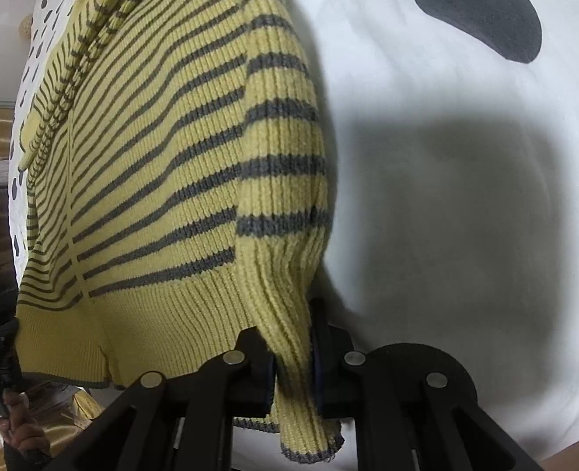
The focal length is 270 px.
Operator: camera to the sleeve cuff at pixel (309,430) distance pls
Robot: Approximately 8.5 cm
Operator: Is the bedsheet at pixel (471,168) less than 3.8 cm out from the lens? (yes/no)
Robot: No
Operator: Report the depth value at the sweater at pixel (165,168).
Robot: Approximately 13.1 cm
Operator: Estimate how far from the lens the surface at (181,320) is.
Robot: Approximately 14.1 cm
Operator: How much is the distance from the bedsheet at pixel (471,168) to the surface at (365,318)?
Robot: Approximately 7.7 cm
Operator: The sweater at pixel (165,168) to the sleeve cuff at pixel (309,430), how far?
Robot: Approximately 14.1 cm
